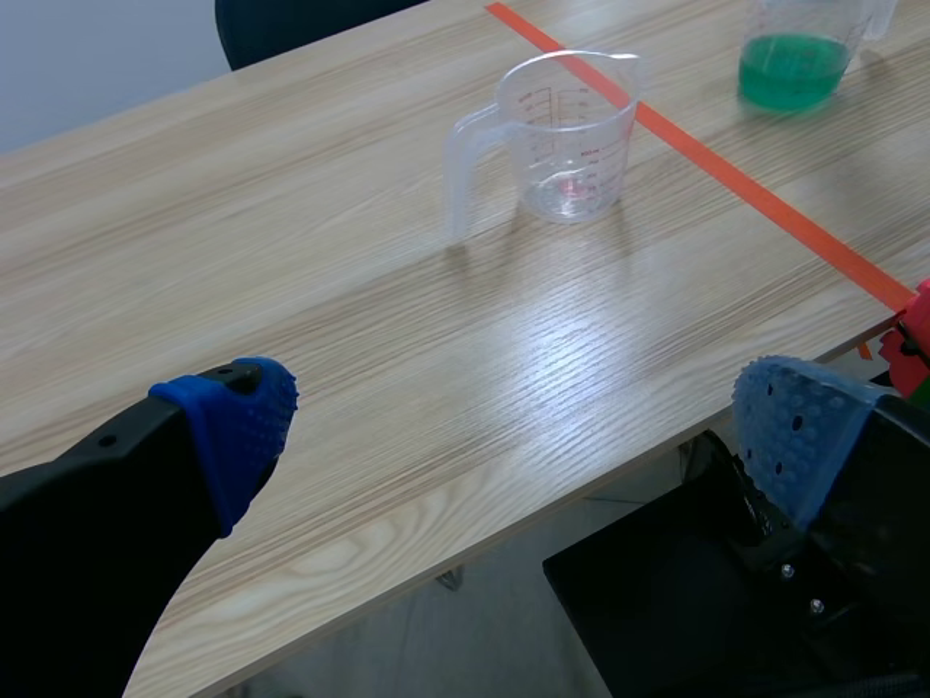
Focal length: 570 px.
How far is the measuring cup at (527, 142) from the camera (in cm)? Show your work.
Physical size: about 11.7 cm
Edges: (444, 156), (631, 126)
Size in pixels = sqrt((631 - 444)^2 + (156 - 126)^2) = 189 px
Depth = focal length * physical size / size in pixels = 570 * 11.7 / 189 = 35.3 cm
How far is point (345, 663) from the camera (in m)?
0.936
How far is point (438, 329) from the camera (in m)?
0.366
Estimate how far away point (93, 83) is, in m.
0.765
